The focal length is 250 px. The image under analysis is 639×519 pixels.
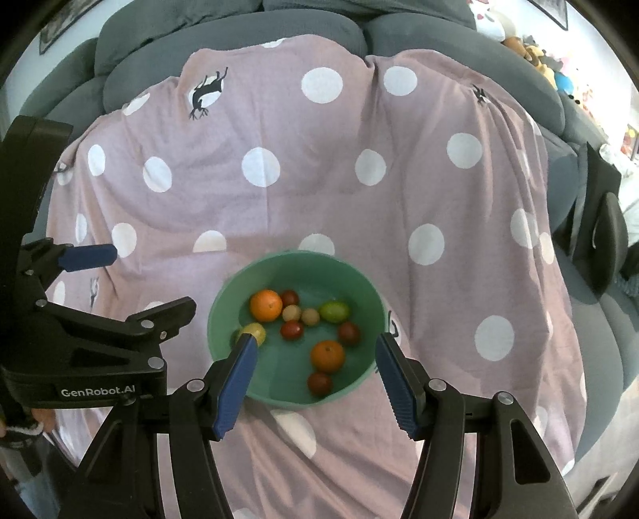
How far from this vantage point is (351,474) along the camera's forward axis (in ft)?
0.675

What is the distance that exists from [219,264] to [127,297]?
21.8cm

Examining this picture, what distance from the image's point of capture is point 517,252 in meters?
0.294

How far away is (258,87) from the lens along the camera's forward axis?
0.308m

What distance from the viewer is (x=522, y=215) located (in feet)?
0.967

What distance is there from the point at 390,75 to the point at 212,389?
503 millimetres

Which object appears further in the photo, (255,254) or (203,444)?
(255,254)

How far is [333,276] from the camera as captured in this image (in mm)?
336

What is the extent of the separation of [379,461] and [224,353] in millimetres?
227

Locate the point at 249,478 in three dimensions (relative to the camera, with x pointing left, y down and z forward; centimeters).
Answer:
(7.4, 21.9, 18.7)

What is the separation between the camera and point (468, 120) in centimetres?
32.2

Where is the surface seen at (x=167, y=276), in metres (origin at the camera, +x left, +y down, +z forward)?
(0.285, 0.006, 0.404)

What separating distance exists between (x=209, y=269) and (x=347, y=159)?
306 millimetres

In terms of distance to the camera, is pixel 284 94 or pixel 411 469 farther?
pixel 284 94

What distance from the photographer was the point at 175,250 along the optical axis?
16.60 inches

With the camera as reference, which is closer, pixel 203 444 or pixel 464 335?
pixel 203 444

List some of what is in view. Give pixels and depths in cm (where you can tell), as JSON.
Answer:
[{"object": "grey sofa", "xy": [239, 36]}, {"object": "bowl", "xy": [224, 307], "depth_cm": 29.1}]

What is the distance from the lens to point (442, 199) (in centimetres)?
36.6
